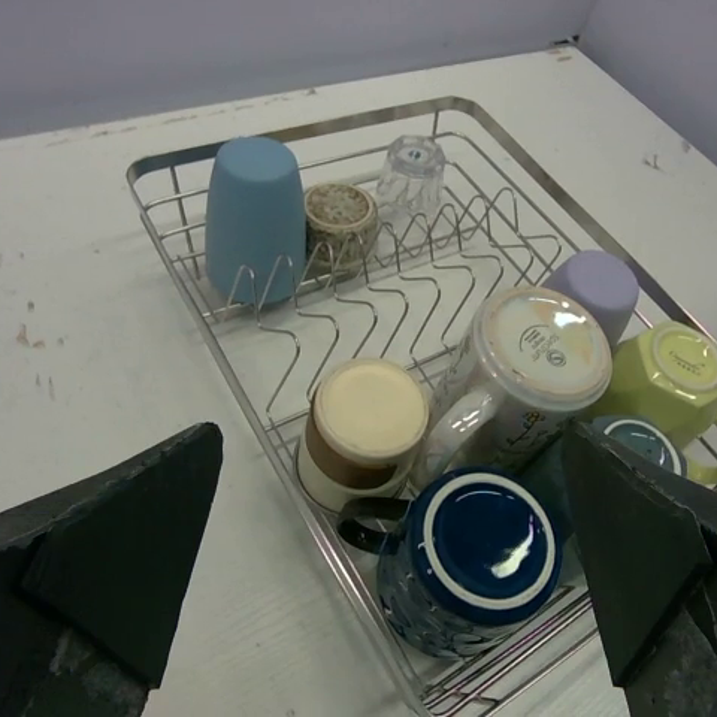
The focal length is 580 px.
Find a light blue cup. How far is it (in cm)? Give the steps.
Location: (256, 197)
Endpoints: (255, 138), (255, 299)
Apparent size = 299 - 138 = 161 px
True size: about 11.5 cm
Distance from the camera = focal length * true size / apparent size = 580 * 11.5 / 161 = 41.4 cm
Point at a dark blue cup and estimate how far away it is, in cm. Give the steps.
Location: (469, 566)
Endpoints: (424, 490), (504, 635)
Apparent size = sqrt((504 - 424)^2 + (635 - 490)^2) = 166 px
True size: about 8.0 cm
Distance from the camera = focal length * true size / apparent size = 580 * 8.0 / 166 = 28.0 cm
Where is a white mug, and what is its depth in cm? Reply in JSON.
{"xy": [532, 359], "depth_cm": 32.9}
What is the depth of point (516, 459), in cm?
36.0
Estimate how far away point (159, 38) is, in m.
0.576
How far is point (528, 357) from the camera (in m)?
0.327
